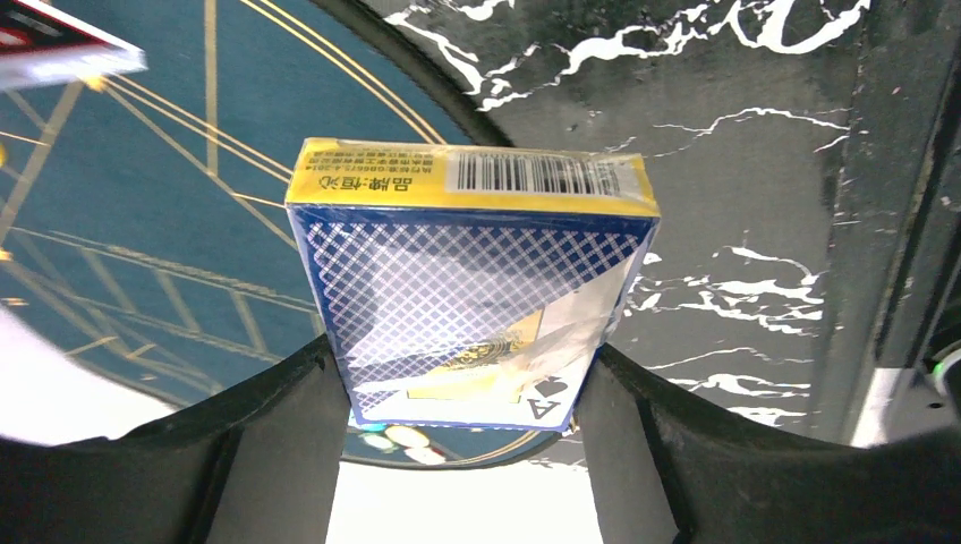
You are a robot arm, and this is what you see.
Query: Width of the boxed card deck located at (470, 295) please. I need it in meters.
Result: 0.063
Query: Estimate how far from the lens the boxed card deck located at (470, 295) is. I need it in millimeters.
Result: 99
